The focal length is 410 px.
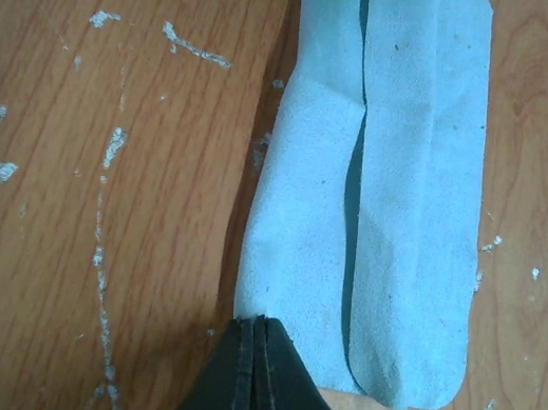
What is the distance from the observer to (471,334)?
0.119 metres

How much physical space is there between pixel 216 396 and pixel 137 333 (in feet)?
0.129

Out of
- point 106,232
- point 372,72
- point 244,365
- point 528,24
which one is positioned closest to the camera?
point 244,365

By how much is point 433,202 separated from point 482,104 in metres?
0.040

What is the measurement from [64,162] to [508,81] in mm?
137

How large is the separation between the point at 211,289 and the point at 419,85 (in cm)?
8.2

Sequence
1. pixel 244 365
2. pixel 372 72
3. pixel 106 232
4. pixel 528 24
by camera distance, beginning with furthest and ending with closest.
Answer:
pixel 528 24 > pixel 372 72 > pixel 106 232 > pixel 244 365

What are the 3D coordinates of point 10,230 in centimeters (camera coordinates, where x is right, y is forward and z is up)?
(-5.9, 8.8, -0.6)

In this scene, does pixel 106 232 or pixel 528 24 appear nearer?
pixel 106 232

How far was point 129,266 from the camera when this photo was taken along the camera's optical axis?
0.095 meters

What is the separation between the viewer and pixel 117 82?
10.1 centimetres

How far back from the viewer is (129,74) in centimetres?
10.2

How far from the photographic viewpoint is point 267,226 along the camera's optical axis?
0.101m

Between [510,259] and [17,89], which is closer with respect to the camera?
[17,89]

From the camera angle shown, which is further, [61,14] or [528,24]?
[528,24]

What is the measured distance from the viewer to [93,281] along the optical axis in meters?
0.092

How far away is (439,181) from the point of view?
0.122 meters

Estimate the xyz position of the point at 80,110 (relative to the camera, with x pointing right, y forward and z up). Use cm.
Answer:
(-4.7, 9.7, 2.3)

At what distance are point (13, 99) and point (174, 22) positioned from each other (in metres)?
0.045

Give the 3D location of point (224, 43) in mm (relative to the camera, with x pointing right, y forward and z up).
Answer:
(-14, 111, 44)

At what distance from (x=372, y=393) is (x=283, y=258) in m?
0.040

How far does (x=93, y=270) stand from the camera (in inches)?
3.63

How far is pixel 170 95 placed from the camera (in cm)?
10.4
